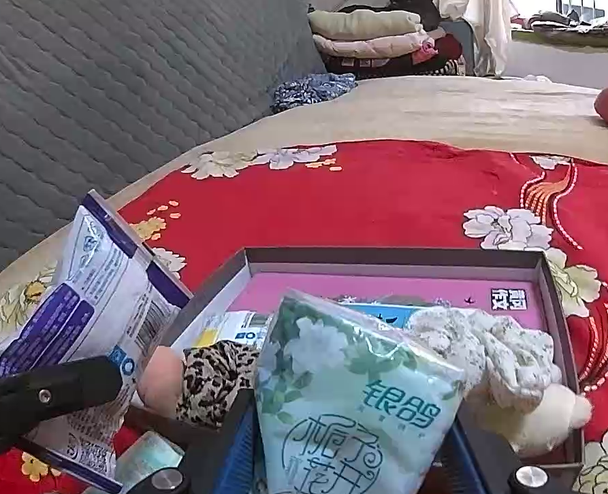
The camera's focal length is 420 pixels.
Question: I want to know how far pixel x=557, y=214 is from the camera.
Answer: about 42.5 centimetres

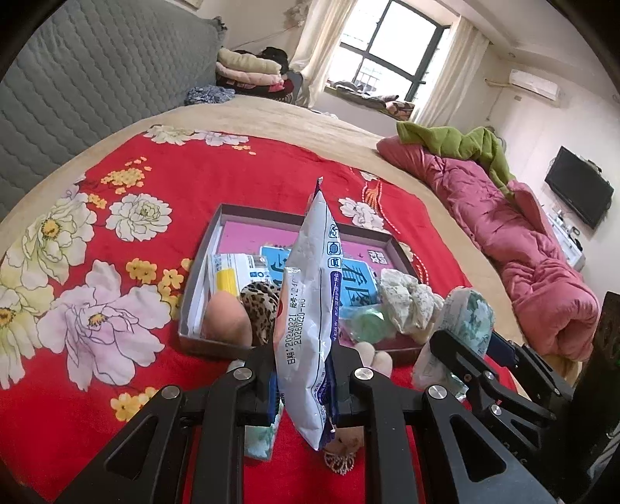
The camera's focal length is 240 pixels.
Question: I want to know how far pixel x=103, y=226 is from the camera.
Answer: about 23.8 centimetres

